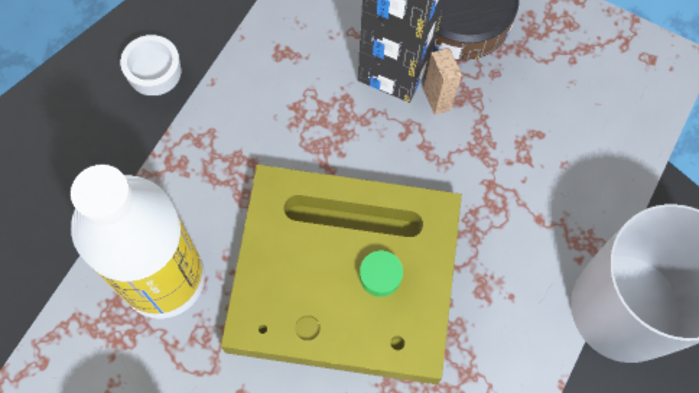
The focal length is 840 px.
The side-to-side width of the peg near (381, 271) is 30 mm.
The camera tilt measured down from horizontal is 70°.
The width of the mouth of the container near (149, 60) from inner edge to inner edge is 35 mm.
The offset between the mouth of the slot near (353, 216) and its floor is 23 mm.
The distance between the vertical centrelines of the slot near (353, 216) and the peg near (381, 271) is 49 mm.
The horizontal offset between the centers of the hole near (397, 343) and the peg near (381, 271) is 48 mm.
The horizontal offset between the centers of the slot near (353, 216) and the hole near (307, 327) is 88 mm.
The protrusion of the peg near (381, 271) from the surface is 13 mm.
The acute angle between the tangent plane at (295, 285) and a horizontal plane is 0°.
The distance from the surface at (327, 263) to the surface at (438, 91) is 156 mm.
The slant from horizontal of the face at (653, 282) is 0°.
